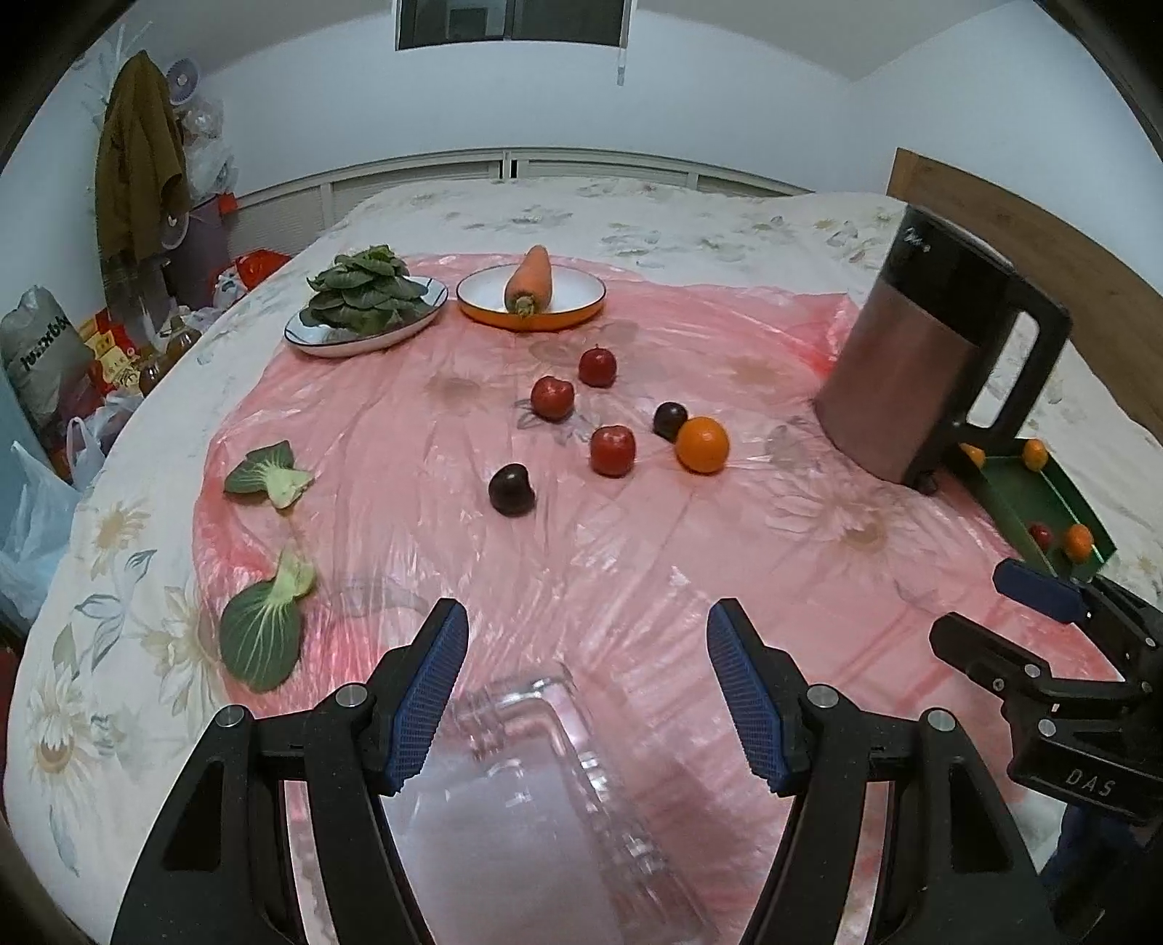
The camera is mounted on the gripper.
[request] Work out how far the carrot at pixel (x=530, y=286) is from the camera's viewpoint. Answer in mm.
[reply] 413
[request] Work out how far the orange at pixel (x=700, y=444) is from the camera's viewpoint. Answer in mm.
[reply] 300
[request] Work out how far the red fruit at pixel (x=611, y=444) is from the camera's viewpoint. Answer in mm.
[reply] 287
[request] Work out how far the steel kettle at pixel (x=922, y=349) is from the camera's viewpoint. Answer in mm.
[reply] 269
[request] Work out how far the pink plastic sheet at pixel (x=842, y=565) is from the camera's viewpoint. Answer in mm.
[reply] 251
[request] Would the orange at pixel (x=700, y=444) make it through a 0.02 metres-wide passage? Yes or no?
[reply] No
